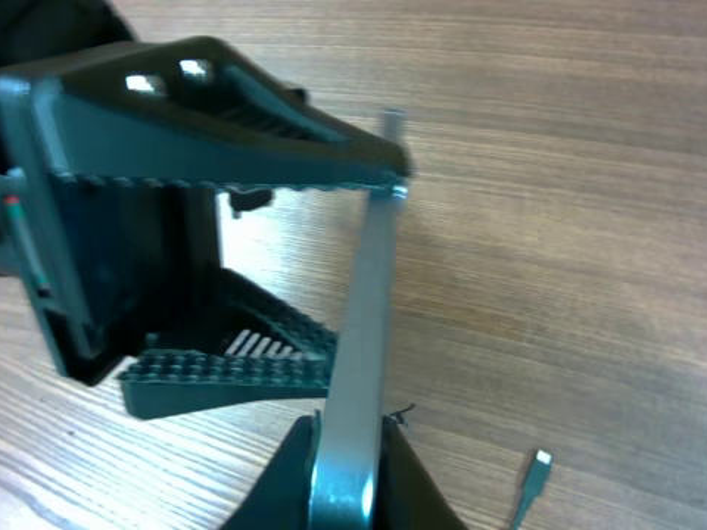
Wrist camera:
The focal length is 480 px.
* **distance from the surface at (467, 461) to the surface at (457, 212):** 182 mm
* **the surface at (398, 384) to the surface at (323, 78) dist:** 267 mm
* **the surface at (457, 212) depth estimate:** 372 mm
* **the surface at (648, 286) depth from viewpoint:** 335 mm
* **measured depth of the surface at (399, 251):** 375 mm
* **distance from the surface at (399, 251) to the surface at (648, 286):** 176 mm
* **measured depth of the surface at (398, 384):** 357 mm
